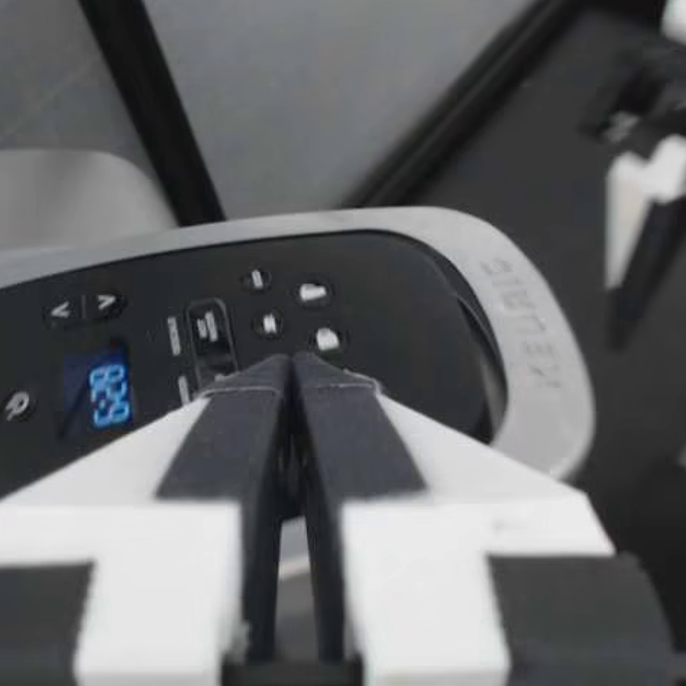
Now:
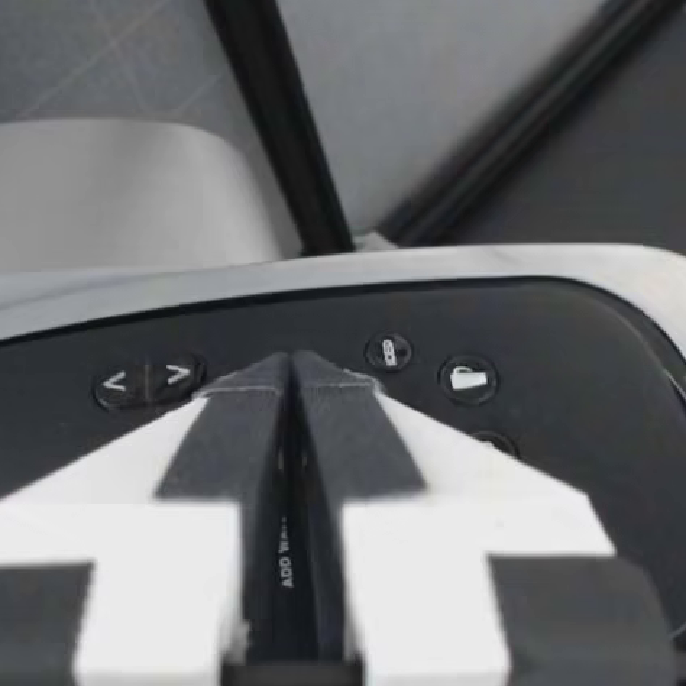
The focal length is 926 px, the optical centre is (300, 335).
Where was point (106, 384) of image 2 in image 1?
[54, 312]
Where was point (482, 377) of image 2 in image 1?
[322, 289]
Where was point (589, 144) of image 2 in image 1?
[446, 196]
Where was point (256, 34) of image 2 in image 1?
[155, 99]
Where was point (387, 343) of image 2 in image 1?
[255, 273]
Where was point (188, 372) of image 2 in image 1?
[113, 300]
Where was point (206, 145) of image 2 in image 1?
[118, 167]
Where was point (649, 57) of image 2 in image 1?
[490, 124]
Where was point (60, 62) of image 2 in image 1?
out of view
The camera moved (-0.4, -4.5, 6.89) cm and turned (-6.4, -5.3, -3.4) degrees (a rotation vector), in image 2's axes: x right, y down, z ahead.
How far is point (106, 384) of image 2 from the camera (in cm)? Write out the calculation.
Match in image 1: (54, 312)
Lens distortion: small
With the camera's turn undone = (54, 312) rotated by (6.4, 5.3, 3.4) degrees = (147, 197)
Disparity in y = 197 - 384 = -187 px
Pixels from centre = 197 - 335 = -138 px
Depth = (focal length * move down - pixels from centre * move ahead) / disparity = (926 * (-4.5) - (-138) * 6.89) / (-187) = (-4167 - (-950.82)) / (-187) = -3216.18 / (-187) = 17.2 cm
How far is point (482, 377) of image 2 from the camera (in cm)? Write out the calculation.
Match in image 1: (322, 289)
Lens distortion: small
With the camera's turn undone = (322, 289) rotated by (6.4, 5.3, 3.4) degrees = (415, 188)
Disparity in y = 188 - 377 = -189 px
Pixels from centre = 188 - 335 = -147 px
Depth = (focal length * move down - pixels from centre * move ahead) / disparity = (926 * (-4.5) - (-147) * 6.89) / (-189) = (-4167 - (-1012.83)) / (-189) = -3154.17 / (-189) = 16.7 cm
